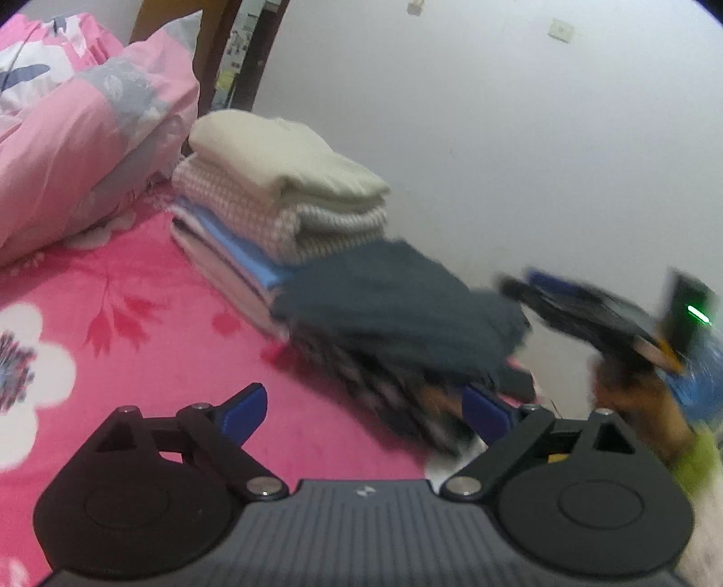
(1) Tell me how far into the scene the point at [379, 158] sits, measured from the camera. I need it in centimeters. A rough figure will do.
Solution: 122 centimeters
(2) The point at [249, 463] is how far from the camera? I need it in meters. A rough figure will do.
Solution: 0.07 meters
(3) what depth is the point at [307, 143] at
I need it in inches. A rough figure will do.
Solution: 17 inches
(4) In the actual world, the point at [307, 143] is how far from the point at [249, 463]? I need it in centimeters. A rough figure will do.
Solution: 46 centimeters
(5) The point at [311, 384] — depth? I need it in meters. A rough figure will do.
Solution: 0.37 meters
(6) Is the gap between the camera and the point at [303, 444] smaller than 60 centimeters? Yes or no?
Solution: yes
